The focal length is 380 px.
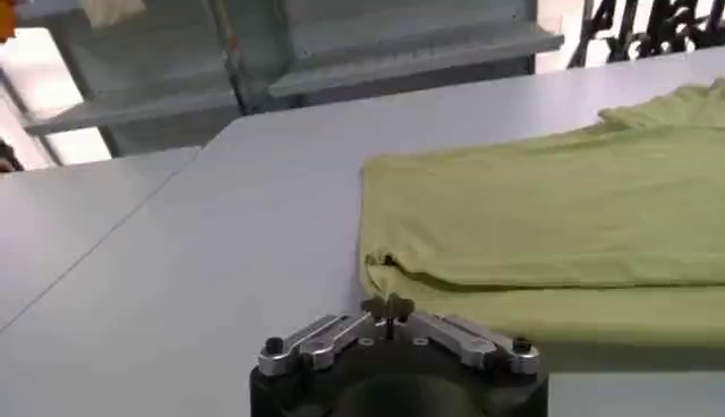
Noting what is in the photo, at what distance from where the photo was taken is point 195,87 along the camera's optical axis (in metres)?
1.38

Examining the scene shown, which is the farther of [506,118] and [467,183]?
[506,118]

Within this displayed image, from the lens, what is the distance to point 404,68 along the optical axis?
1.14 meters

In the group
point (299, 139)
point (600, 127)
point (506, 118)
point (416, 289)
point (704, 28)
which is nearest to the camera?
point (416, 289)

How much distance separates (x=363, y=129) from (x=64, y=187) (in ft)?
1.59

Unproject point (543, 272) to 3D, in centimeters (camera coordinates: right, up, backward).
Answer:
(12.0, -4.0, -25.0)

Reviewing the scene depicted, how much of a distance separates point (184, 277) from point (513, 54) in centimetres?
109.5

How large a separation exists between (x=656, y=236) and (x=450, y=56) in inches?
38.49

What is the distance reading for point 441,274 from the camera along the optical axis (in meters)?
0.26

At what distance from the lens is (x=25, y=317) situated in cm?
33.2

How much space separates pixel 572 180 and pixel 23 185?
83.5 cm

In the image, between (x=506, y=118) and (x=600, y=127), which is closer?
(x=600, y=127)

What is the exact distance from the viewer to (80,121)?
132.5 centimetres

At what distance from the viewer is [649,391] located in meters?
0.19

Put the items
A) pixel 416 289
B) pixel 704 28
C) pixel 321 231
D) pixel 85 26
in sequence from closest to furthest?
pixel 416 289, pixel 321 231, pixel 704 28, pixel 85 26

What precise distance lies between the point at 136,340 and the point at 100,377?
32mm

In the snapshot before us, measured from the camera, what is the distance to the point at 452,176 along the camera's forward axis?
393mm

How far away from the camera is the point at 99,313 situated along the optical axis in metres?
0.32

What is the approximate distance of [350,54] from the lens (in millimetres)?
1350

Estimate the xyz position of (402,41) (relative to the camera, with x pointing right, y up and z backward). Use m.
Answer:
(0.143, 0.631, -1.369)

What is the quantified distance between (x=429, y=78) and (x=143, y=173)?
45.05 inches

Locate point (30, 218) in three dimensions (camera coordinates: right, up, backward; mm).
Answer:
(-467, -7, -519)

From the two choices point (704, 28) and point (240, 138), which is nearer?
point (240, 138)
